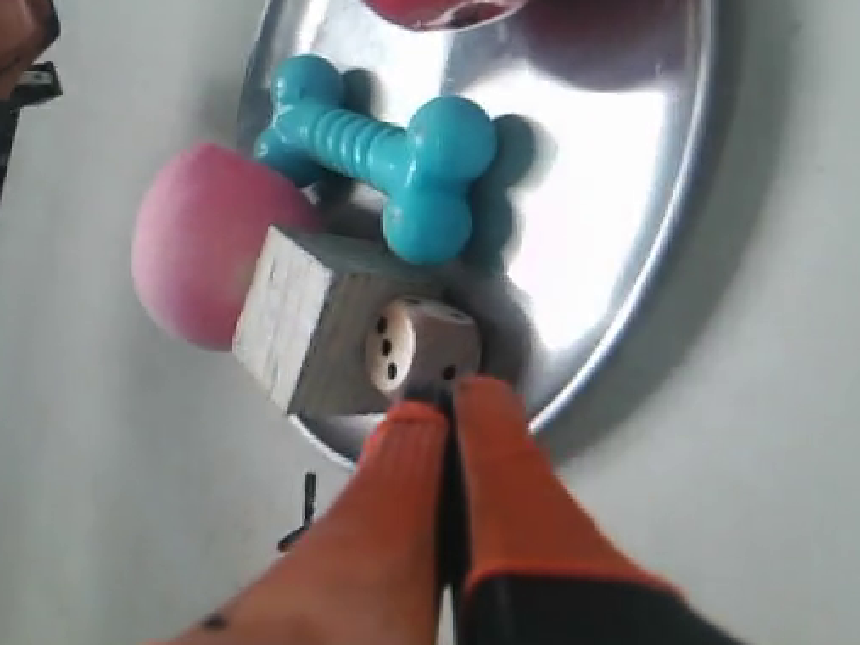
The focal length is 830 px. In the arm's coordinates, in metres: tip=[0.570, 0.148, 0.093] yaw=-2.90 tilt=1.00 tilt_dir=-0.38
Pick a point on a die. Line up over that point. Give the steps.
Die: pixel (421, 343)
Where the gripper would land: (841, 417)
Offset right in the picture ≈ -0.116 m
Offset up in the picture ≈ 0.016 m
Picture right, in the arm's axes = (cos(yaw), sin(yaw)) = (cos(-2.90), sin(-2.90)) = (-0.971, -0.239)
Picture up, in the arm's axes = (-sin(yaw), cos(yaw)) = (0.239, -0.971)
Move = offset right * picture right + offset up * picture up = -0.116 * (-0.971, -0.239) + 0.016 * (0.239, -0.971) = (0.116, 0.012) m
Target = tip + move = (0.570, 0.148) + (0.116, 0.012) = (0.686, 0.160) m
Length of the move = sqrt(0.116^2 + 0.012^2) = 0.117 m
Lined up before the move (within 0.02 m)? 0.117 >= 0.02, so no
